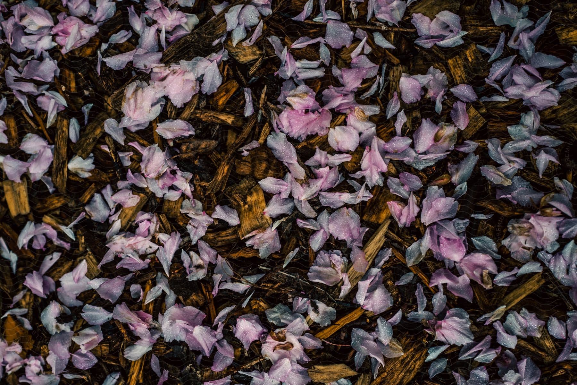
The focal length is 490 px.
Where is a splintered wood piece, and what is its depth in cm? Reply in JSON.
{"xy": [60, 155], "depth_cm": 45.8}
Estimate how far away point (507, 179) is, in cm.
41.8
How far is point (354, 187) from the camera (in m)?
0.425
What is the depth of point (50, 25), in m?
0.465
